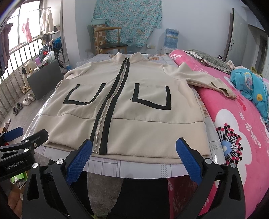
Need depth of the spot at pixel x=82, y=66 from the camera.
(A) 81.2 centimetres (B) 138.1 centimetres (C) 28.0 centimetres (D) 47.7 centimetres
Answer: (D)
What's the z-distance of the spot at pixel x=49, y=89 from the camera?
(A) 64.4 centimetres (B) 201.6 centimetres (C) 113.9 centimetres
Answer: (C)
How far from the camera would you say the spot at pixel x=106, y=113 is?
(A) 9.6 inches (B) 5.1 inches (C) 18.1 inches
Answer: (A)
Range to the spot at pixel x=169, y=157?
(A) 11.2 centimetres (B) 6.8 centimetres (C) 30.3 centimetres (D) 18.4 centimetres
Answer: (D)
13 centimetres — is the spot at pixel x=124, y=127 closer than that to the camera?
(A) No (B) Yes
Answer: (A)
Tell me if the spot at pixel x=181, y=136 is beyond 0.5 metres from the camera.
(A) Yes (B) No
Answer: (B)
